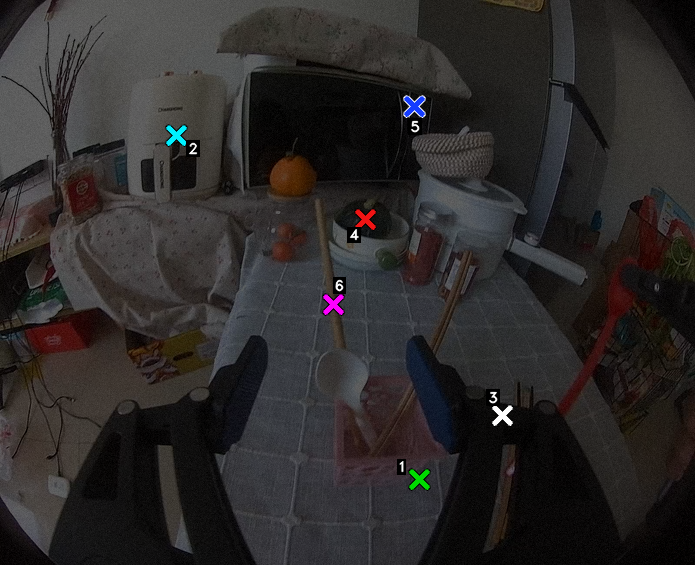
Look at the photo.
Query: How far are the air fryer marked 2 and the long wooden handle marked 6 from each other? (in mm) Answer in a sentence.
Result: The air fryer marked 2 and the long wooden handle marked 6 are 492 millimetres apart.
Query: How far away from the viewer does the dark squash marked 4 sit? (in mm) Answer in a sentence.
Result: The camera depth at the dark squash marked 4 is 471 millimetres.
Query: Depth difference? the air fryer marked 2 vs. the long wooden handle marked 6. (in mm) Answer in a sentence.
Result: The depth of the air fryer marked 2 exceeds that of the long wooden handle marked 6 by 242 millimetres.
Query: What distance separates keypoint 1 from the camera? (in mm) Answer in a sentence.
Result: Keypoint 1 lies at roughly 197 millimetres from the camera.
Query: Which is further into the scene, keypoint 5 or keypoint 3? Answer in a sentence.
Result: Depth comparison of keypoint 5 and keypoint 3: the farther is keypoint 5.
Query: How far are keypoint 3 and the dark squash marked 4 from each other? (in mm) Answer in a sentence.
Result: Keypoint 3 and the dark squash marked 4 are 433 millimetres apart.
